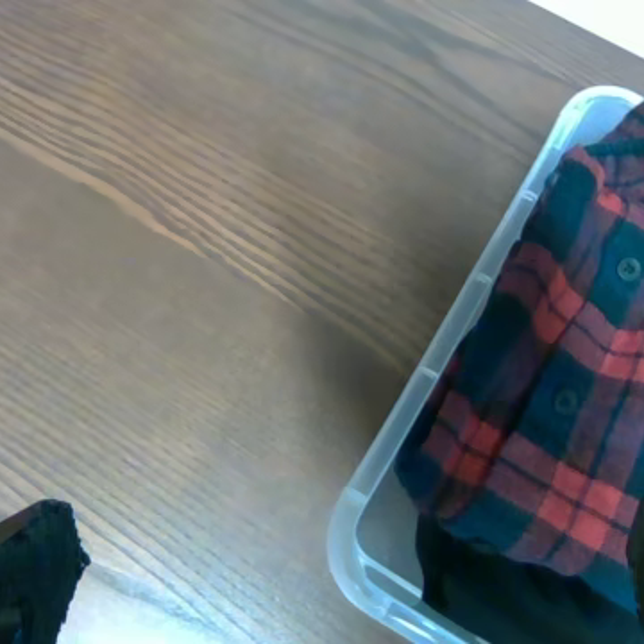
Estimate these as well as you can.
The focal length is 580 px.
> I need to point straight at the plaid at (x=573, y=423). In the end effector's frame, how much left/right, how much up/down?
right 99 mm; down 74 mm
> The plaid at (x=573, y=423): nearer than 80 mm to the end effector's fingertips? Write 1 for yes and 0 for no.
0
